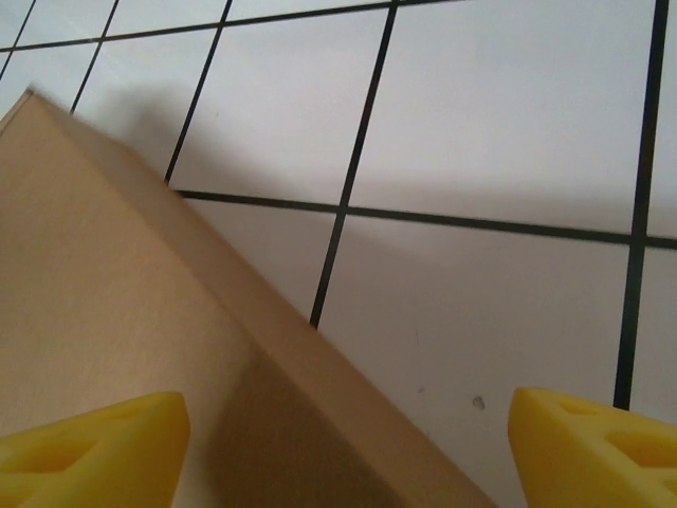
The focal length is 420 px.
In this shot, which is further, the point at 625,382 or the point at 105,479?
the point at 625,382

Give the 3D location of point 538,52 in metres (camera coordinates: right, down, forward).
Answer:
(0.075, -0.077, 0.155)

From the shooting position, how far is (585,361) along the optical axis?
4.83 inches

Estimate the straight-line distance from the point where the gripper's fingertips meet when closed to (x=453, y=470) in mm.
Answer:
52

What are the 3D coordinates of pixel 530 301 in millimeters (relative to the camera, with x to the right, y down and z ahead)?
(61, 14, 133)

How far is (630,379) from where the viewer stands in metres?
0.117

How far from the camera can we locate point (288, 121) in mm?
191

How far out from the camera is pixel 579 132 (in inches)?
5.56

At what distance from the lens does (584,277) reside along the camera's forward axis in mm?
129

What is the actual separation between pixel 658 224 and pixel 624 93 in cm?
4.7

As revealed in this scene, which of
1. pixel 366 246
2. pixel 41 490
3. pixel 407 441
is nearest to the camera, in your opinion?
pixel 41 490

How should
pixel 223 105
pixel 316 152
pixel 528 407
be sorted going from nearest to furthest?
pixel 528 407
pixel 316 152
pixel 223 105

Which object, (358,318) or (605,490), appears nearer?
(605,490)

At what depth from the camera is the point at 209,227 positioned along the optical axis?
0.190 metres

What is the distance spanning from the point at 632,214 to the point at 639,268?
17mm

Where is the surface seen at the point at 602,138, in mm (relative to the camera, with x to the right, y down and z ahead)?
(88, -40, 138)

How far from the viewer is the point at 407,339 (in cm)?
14.4

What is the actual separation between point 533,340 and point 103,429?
11.7 cm

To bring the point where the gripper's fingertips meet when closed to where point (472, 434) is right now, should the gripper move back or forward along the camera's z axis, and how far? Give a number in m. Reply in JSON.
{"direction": "forward", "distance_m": 0.036}

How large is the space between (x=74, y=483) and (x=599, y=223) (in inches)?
5.78

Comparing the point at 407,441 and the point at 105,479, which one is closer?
the point at 105,479

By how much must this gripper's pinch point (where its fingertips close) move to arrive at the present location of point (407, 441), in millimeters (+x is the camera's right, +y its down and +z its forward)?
(18, 17, 24)

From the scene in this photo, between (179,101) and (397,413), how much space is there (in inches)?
7.55

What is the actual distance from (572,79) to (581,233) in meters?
0.058

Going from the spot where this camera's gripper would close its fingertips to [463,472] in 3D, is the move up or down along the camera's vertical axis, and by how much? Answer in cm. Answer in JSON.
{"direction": "down", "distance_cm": 3.1}

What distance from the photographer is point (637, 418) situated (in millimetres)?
73

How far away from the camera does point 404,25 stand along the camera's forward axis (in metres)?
0.181
